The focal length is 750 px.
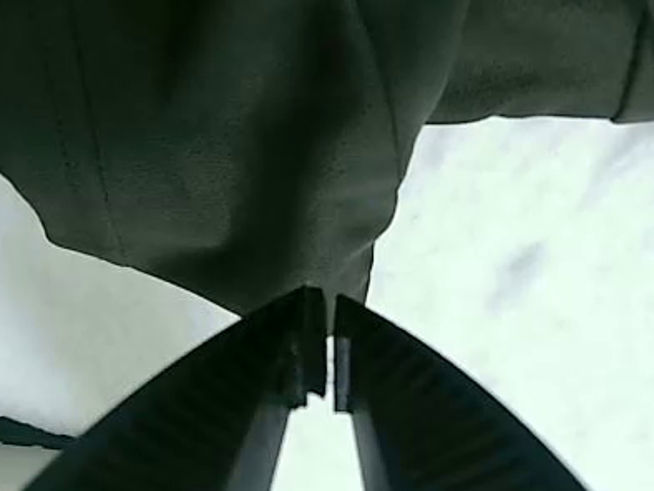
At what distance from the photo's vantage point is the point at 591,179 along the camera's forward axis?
157 millimetres

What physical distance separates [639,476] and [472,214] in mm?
107

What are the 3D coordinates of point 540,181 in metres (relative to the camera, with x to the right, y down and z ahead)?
(0.046, -0.014, 0.159)

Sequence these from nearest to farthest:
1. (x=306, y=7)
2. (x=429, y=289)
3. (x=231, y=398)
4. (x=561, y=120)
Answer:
(x=231, y=398)
(x=306, y=7)
(x=561, y=120)
(x=429, y=289)

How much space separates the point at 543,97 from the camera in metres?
0.142

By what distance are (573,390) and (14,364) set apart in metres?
0.162

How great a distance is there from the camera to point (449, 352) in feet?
0.647

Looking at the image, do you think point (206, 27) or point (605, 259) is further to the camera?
point (605, 259)

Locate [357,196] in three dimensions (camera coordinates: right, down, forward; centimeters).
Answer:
(0.6, -1.0, 14.5)

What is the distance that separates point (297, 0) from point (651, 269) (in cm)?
10.1

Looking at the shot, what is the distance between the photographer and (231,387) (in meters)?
0.111

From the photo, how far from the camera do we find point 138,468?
0.304 feet

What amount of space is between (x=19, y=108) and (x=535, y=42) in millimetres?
98

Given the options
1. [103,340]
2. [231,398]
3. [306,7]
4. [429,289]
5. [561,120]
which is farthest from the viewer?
[103,340]

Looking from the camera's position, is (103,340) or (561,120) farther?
(103,340)

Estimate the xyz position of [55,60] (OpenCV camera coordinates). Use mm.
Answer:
(-50, -34, 140)

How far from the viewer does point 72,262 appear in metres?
0.200

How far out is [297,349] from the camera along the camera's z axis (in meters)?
0.127

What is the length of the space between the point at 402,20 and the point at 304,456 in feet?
0.501

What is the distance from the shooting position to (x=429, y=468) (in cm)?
9.3

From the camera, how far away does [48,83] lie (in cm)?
14.2

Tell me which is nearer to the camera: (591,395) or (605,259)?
(605,259)
